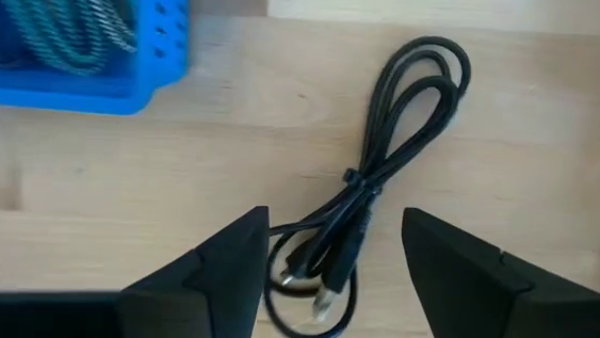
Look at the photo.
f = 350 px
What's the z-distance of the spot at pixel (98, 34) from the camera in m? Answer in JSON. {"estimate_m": 0.138}
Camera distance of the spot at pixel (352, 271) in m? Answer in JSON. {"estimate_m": 0.160}
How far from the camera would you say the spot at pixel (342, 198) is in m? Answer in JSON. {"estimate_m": 0.147}
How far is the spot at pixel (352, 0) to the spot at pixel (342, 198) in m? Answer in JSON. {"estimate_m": 0.084}
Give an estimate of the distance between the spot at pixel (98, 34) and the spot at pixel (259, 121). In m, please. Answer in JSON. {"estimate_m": 0.073}
